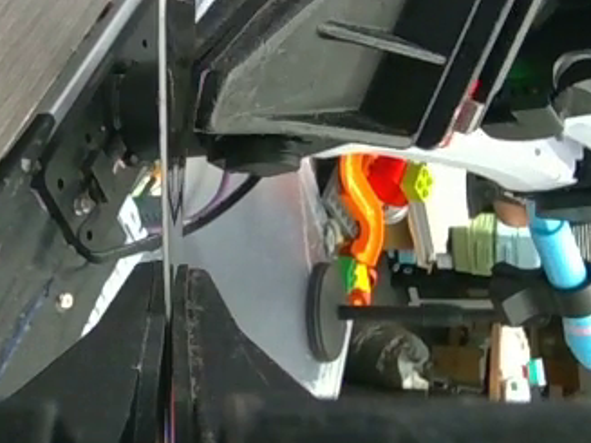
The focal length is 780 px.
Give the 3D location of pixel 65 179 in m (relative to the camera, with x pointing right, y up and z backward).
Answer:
(-0.129, 0.023, -0.422)

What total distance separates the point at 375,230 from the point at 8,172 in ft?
2.038

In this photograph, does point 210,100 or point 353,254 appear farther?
point 353,254

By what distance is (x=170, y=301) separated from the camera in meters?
0.119

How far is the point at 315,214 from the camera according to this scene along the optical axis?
0.901 metres

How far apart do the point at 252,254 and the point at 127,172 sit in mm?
242

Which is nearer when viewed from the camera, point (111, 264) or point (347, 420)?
point (347, 420)

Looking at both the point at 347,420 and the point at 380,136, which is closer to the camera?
the point at 347,420

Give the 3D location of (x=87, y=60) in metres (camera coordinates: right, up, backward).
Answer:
(-0.126, 0.097, -0.455)

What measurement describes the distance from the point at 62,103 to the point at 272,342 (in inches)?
15.16

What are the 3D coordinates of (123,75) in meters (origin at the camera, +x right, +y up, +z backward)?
(-0.107, 0.091, -0.472)

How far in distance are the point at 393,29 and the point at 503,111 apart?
15.5 cm

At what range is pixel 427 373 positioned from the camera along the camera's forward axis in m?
3.814

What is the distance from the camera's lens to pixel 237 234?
0.677 m

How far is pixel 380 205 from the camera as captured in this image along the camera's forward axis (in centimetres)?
95.4

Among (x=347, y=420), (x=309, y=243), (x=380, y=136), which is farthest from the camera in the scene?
(x=309, y=243)

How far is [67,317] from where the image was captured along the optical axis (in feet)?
1.402

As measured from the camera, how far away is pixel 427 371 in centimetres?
382.5

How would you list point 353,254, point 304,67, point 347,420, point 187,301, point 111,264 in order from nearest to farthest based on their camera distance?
point 347,420 → point 187,301 → point 304,67 → point 111,264 → point 353,254

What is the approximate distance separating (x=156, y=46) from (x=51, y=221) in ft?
0.544

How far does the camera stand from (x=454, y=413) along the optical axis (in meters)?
0.035

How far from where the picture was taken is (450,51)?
0.642 feet

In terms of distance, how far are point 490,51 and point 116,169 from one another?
304mm
